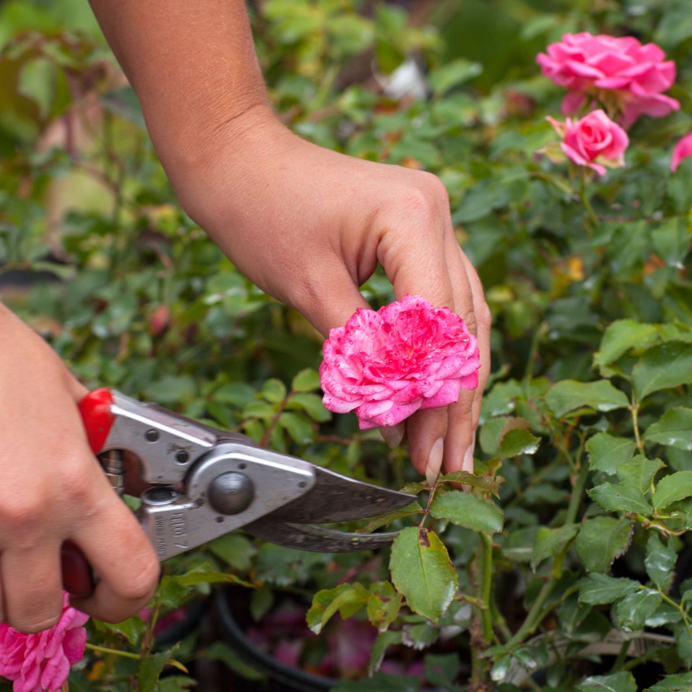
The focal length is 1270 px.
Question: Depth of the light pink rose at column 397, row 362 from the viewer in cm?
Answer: 55.6 centimetres

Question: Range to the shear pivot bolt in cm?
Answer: 57.6 centimetres

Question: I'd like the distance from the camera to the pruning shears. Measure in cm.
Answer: 57.6 centimetres

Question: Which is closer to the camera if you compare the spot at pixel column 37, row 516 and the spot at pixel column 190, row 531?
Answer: The spot at pixel column 37, row 516

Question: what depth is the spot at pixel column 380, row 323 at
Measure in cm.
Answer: 56.6 centimetres

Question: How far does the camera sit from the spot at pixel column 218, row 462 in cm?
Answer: 57.9 centimetres

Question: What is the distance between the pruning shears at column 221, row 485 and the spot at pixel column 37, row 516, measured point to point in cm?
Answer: 10.5 centimetres

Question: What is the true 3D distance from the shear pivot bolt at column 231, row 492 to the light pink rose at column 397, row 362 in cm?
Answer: 9.7 centimetres

